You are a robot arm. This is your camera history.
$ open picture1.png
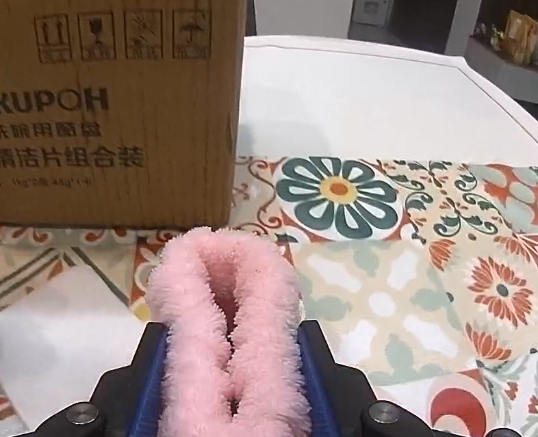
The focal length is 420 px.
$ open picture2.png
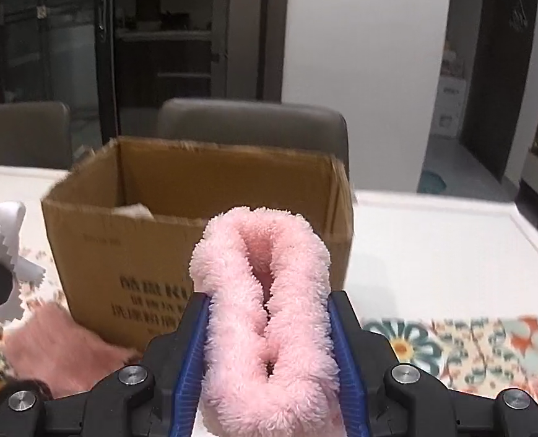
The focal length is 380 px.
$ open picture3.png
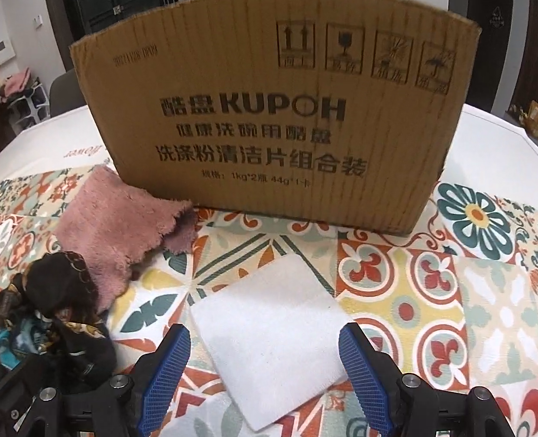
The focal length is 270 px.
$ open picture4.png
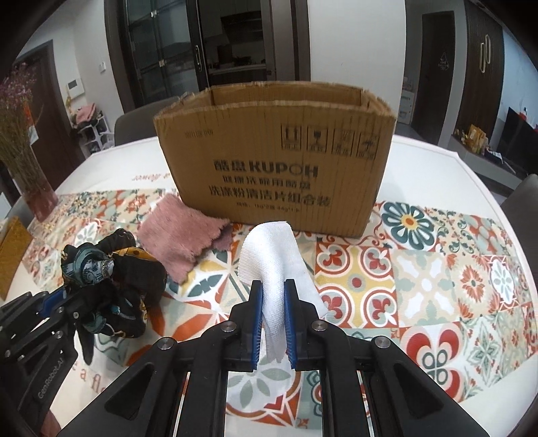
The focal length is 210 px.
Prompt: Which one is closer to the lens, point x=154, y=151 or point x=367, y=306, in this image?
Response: Point x=367, y=306.

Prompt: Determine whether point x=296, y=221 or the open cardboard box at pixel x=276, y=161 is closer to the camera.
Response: The open cardboard box at pixel x=276, y=161.

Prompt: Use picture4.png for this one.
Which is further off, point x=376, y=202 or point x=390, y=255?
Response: Point x=376, y=202.

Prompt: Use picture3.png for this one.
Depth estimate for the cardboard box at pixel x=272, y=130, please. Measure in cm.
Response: 14.0 cm.

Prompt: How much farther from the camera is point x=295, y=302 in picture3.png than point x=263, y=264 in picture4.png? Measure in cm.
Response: 2.3 cm.

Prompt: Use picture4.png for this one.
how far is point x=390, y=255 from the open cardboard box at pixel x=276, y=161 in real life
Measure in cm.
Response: 16.8 cm.

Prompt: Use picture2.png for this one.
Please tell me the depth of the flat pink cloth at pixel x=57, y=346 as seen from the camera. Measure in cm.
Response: 28.0 cm.

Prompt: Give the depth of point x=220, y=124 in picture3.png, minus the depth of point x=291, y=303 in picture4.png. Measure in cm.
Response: 4.8 cm.

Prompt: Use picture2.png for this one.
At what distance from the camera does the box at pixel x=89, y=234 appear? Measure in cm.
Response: 25.7 cm.

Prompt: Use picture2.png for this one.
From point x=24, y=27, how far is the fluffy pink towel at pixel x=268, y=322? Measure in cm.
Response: 192.3 cm.

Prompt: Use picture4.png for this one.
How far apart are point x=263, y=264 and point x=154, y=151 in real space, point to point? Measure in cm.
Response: 54.4 cm.

